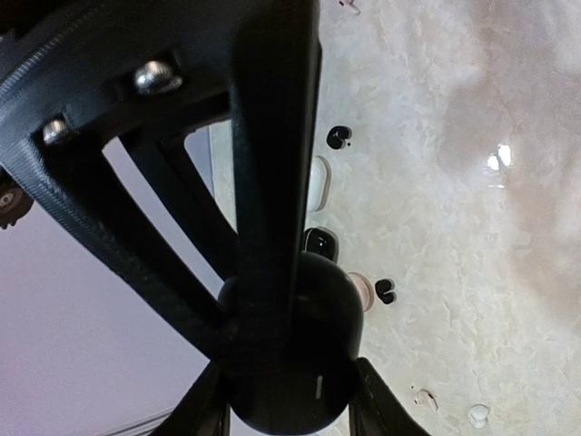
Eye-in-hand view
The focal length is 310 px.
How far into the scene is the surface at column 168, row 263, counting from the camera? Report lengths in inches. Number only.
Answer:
2.3
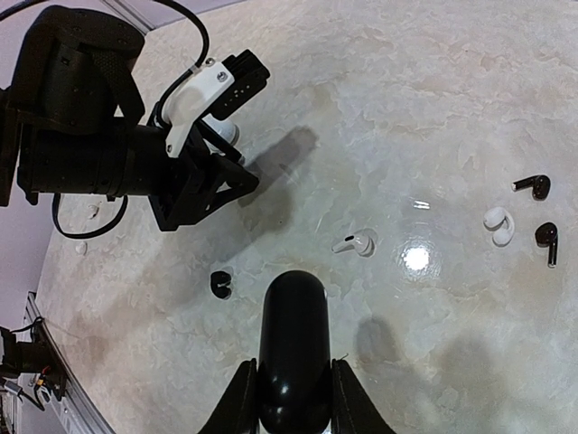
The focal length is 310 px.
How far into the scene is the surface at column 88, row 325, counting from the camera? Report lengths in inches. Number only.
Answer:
15.3
